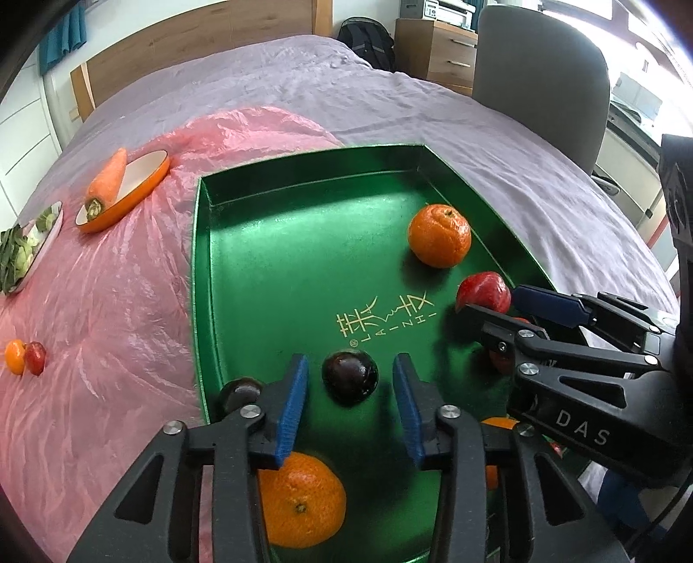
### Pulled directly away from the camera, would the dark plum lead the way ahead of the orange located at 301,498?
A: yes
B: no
A

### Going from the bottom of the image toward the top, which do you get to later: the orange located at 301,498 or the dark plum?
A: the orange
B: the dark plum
B

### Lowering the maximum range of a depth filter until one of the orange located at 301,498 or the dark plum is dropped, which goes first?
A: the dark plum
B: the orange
A

